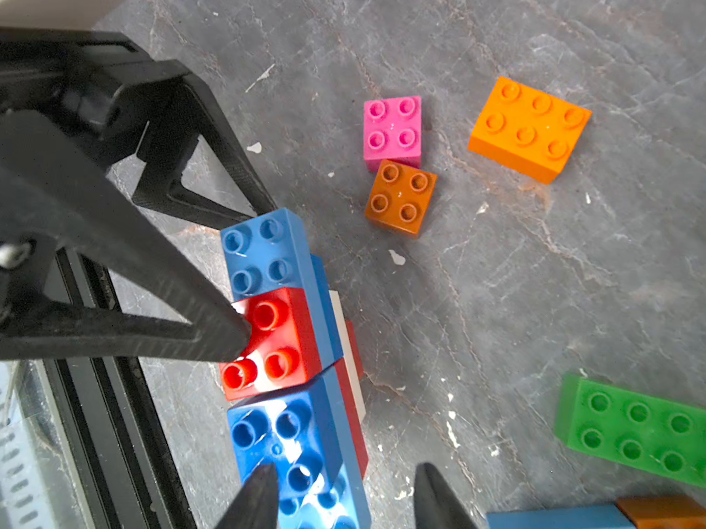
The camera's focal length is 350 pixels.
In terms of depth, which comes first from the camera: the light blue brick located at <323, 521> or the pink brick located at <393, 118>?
light blue brick
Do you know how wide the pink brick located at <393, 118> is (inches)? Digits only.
1.3
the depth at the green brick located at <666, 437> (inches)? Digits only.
6.3
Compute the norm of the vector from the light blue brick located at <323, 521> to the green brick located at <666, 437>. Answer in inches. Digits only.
6.2
